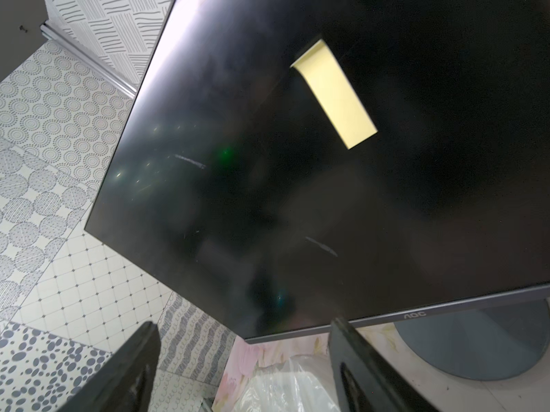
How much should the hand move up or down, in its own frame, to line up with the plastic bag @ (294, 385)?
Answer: 7.3in down
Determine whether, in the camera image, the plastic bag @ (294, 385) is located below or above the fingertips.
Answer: Below
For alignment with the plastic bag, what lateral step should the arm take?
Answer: 2.2in to the right
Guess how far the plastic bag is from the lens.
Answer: About 9.7in
